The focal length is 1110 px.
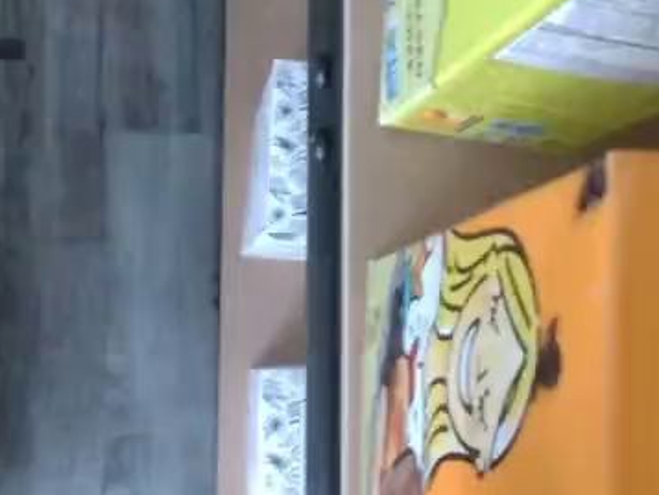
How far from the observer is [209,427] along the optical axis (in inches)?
38.23

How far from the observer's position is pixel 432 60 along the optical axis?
0.761 ft

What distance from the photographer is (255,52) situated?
0.936 metres

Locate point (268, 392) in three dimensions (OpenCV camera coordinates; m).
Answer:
(-0.040, 0.095, 0.729)

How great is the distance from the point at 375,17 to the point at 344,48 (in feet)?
0.038

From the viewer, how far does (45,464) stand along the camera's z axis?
947mm

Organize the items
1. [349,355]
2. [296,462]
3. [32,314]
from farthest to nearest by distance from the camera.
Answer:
[32,314] > [296,462] > [349,355]

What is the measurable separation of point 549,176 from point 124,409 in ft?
2.408

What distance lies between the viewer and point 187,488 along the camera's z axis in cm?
96.2

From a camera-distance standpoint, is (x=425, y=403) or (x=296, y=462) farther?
(x=296, y=462)

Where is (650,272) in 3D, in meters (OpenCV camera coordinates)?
(0.035, 0.003, 0.119)

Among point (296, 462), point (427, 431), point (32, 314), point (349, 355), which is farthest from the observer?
point (32, 314)

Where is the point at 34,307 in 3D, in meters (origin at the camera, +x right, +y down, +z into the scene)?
(-0.253, 0.051, 0.961)

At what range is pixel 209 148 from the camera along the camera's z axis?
99.8 cm

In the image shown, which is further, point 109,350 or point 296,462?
point 109,350

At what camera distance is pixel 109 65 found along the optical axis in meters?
0.992

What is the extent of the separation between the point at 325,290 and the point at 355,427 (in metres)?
0.047

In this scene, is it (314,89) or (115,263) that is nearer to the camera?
(314,89)

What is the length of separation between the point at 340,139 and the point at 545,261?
151mm

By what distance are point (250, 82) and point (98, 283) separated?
219 millimetres

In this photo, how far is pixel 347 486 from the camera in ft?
0.883

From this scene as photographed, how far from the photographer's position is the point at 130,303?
973 millimetres

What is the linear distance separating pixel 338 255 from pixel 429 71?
7.1 cm
